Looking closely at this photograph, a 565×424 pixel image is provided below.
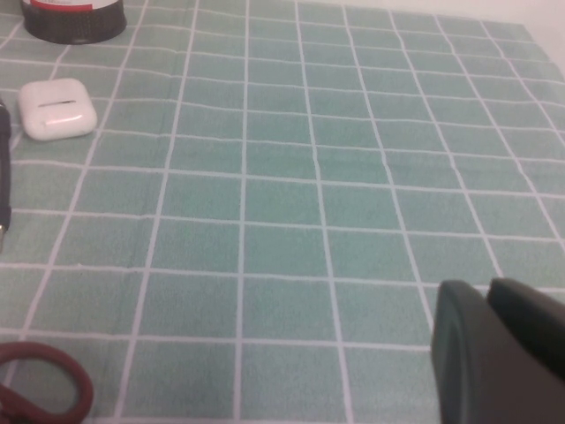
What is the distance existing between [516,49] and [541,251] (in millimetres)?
356

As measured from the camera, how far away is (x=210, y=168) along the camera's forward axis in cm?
39.6

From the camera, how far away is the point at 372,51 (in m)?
0.58

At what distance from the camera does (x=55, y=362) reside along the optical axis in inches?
10.28

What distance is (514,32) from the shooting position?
66.7cm

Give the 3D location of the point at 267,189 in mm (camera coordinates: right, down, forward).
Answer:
(-9, -25, 384)

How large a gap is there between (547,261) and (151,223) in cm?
26.1

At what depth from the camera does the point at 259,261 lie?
0.33 m

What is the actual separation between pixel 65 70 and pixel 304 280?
1.038 feet

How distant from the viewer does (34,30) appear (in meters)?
0.50

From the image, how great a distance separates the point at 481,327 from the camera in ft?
0.31

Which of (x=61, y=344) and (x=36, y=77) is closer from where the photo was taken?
(x=61, y=344)

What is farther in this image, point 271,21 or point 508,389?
point 271,21

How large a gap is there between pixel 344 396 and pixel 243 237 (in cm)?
12.3

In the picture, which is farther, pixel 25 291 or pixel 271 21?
pixel 271 21

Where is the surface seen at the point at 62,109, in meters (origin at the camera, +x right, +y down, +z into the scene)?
(-0.158, -0.082, 0.391)

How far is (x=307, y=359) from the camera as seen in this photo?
28.0 centimetres
